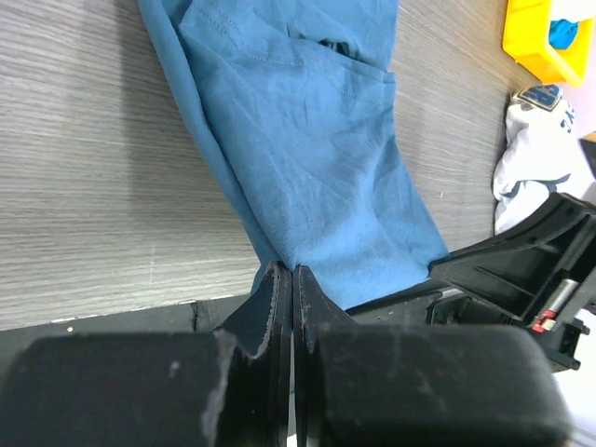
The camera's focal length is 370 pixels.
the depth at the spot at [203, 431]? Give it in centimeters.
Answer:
2.9 cm
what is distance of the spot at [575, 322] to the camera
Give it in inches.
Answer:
17.6 in
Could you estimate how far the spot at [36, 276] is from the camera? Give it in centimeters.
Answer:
19.5 cm
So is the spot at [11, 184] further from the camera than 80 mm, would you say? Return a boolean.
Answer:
True
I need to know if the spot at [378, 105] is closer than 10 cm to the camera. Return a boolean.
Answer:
False
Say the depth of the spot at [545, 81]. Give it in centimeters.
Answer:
65.4 cm
